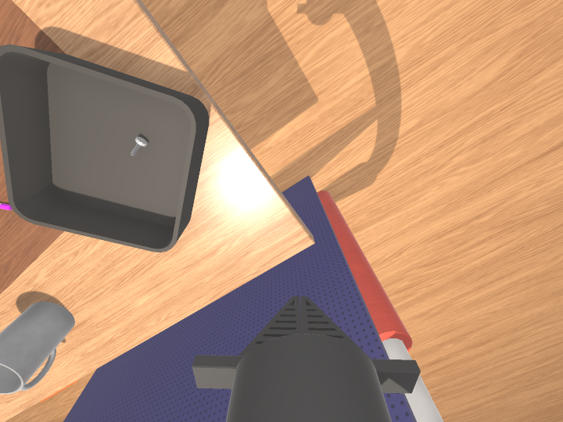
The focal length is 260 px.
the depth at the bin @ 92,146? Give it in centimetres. ~34.5 centimetres
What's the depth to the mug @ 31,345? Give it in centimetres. ~40.2 centimetres
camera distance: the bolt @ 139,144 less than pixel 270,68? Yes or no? yes
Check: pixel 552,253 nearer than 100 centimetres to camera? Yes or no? no
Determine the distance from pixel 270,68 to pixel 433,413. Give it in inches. ~42.1 inches
